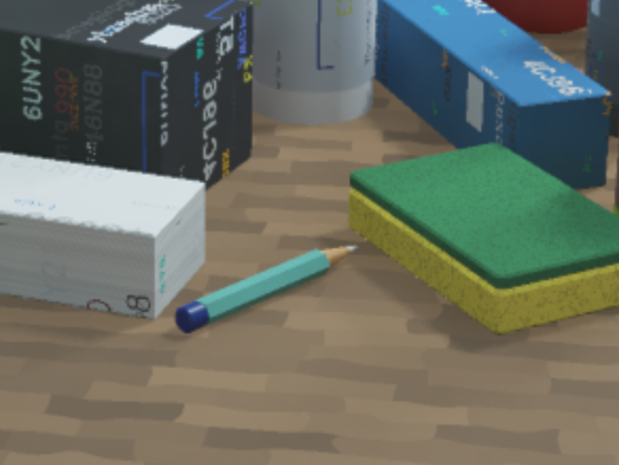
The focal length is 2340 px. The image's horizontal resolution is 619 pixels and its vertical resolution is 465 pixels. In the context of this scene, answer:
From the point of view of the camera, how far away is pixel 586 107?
0.953m

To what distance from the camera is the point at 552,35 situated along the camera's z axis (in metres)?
1.142

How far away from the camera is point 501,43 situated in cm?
100.7

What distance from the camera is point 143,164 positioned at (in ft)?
3.026

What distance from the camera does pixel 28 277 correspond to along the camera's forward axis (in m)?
0.861

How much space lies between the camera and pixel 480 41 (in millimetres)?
1009

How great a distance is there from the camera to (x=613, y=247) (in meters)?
0.859

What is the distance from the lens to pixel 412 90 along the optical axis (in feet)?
3.417

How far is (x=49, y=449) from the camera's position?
2.508 ft
